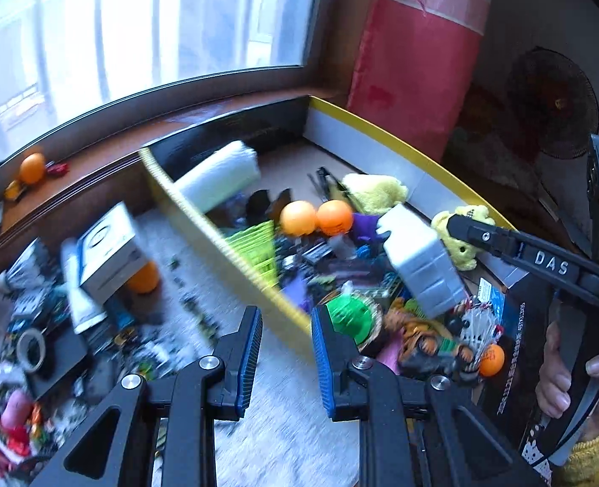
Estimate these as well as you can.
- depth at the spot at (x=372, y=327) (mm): 183
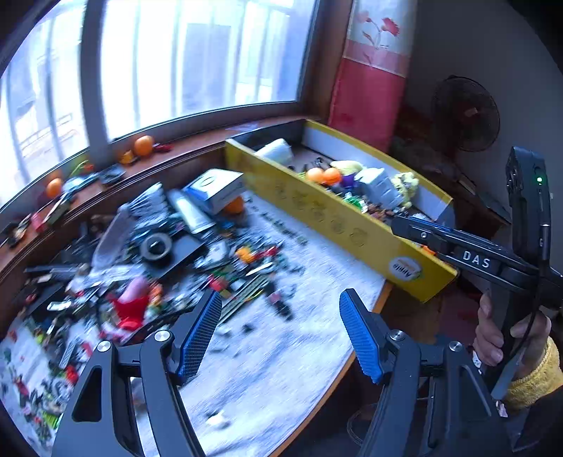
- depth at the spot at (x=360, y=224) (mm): 315
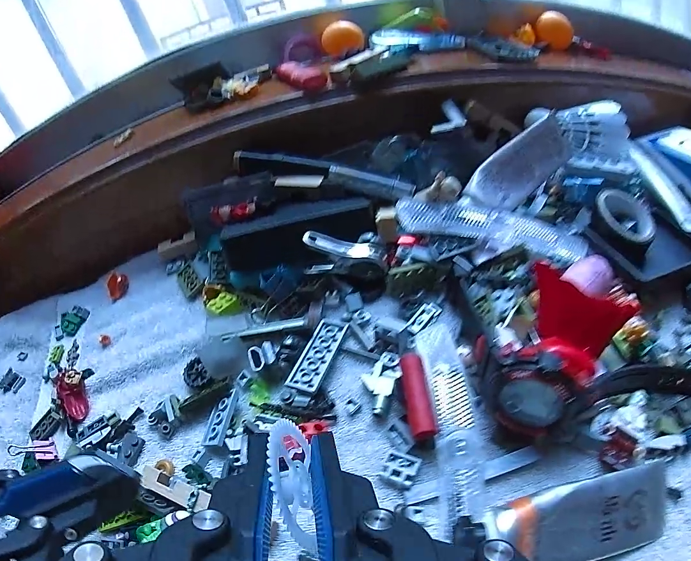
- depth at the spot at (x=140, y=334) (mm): 242
